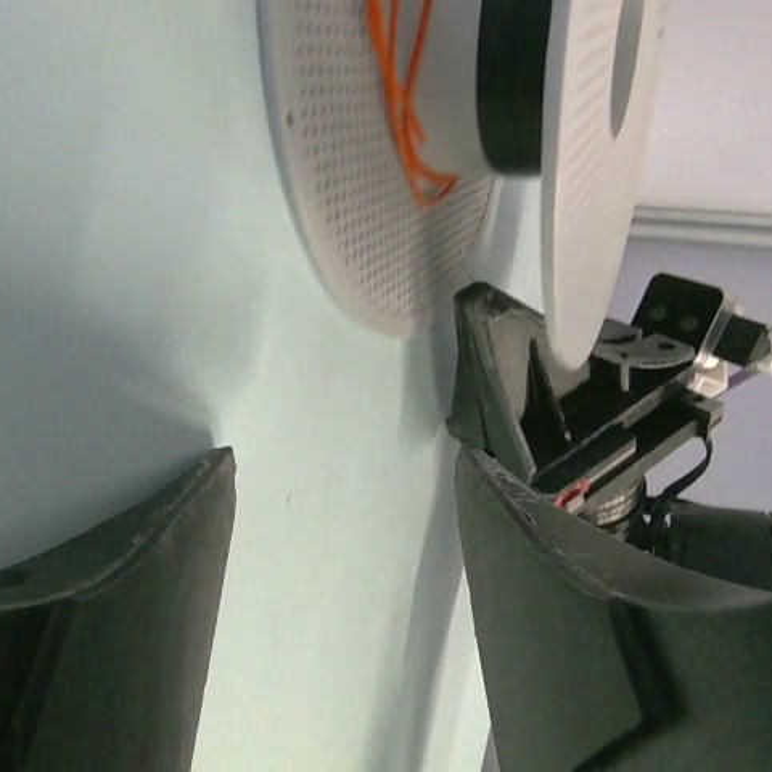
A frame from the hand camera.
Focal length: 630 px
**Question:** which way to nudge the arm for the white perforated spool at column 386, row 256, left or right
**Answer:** Right.

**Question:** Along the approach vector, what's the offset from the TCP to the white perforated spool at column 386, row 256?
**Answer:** About 7.8 cm.

